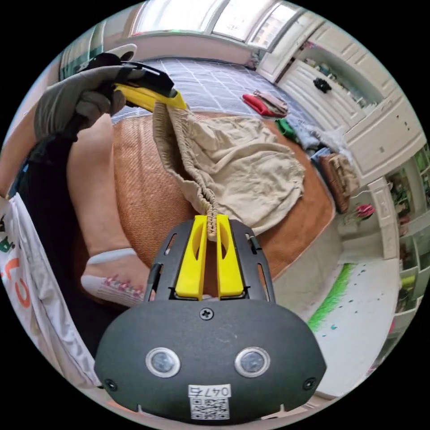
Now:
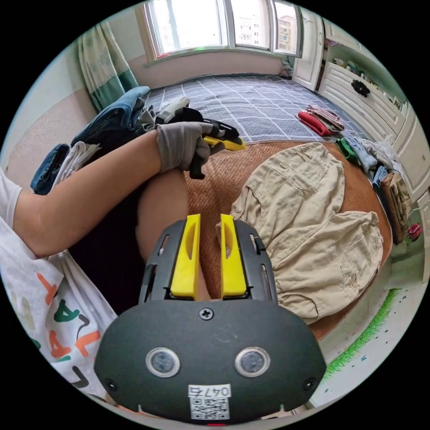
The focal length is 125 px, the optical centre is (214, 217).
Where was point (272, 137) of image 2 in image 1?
[207, 109]
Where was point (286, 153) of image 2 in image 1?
[218, 120]
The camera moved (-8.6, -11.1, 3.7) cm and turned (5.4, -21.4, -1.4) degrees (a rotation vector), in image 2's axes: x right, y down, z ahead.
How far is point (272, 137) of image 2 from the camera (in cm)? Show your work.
Match in image 1: (207, 109)
Lens distortion: too large to triangulate
Depth ≈ 41.8 cm
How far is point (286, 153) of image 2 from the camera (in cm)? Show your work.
Match in image 1: (218, 120)
Lens distortion: too large to triangulate
Depth ≈ 37.5 cm
